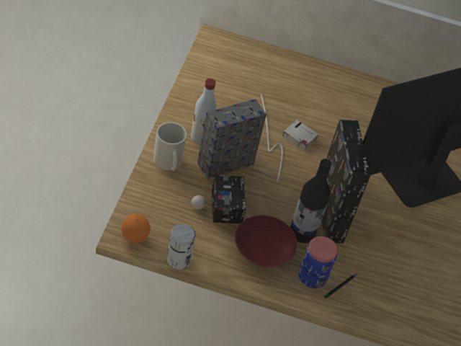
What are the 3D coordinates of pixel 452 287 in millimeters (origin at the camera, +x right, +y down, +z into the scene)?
(618, 318, 2659)

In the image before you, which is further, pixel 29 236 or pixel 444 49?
pixel 29 236

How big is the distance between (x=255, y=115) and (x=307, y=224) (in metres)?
0.337

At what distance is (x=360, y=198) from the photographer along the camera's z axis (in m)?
2.549

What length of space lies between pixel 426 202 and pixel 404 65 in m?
0.521

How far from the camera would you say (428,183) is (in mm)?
2879

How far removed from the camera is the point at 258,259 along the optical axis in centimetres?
261.8

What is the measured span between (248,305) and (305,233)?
0.754 m

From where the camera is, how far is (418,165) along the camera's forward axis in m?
2.930

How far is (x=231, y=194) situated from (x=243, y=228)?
10.3 cm

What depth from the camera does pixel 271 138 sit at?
115.19 inches

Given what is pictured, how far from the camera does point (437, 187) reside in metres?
2.884

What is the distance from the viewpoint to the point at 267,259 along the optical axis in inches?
103.19

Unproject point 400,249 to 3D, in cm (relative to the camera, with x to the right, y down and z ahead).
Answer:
(48.3, 21.6, 272.0)

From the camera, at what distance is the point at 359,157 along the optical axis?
251.3 centimetres

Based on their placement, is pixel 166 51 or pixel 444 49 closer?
pixel 444 49

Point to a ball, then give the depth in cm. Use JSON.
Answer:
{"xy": [198, 202], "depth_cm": 267.6}
